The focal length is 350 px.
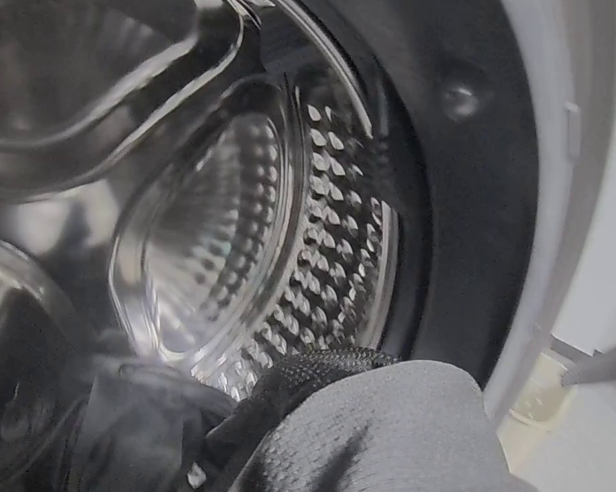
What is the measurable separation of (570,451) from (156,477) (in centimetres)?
132.7

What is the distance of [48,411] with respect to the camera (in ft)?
0.571

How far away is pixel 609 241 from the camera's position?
180.7 cm

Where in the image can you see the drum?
(199, 229)

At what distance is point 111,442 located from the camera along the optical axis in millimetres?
181

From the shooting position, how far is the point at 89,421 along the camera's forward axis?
18.2cm

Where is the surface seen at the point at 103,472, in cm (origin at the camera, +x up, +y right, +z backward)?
(-13.9, -12.4, -17.0)

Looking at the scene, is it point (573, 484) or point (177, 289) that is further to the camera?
point (573, 484)

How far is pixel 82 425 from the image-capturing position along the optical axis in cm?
17.8

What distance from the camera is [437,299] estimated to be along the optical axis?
152mm

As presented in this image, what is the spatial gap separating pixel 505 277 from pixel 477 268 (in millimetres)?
12

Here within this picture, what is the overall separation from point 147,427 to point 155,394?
2.7 centimetres

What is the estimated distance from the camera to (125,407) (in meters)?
0.195

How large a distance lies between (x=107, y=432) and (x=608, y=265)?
2.636 metres

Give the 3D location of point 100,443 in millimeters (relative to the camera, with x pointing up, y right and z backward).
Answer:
(-123, -128, -178)

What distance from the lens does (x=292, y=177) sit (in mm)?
381
